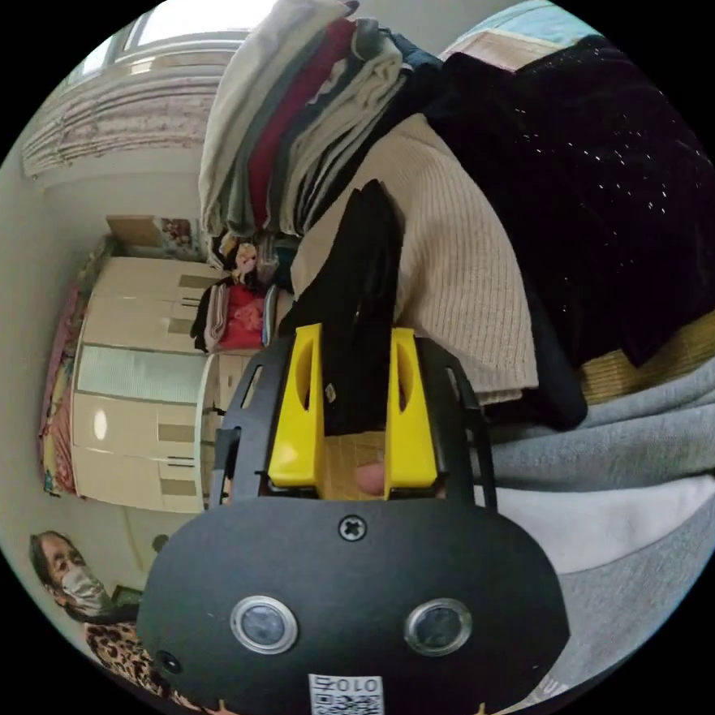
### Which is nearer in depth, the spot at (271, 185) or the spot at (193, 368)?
spot at (271, 185)

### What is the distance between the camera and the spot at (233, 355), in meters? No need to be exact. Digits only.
1.9

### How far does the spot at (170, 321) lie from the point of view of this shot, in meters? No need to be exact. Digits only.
1.7

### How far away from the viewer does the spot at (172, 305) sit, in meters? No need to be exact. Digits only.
1.7

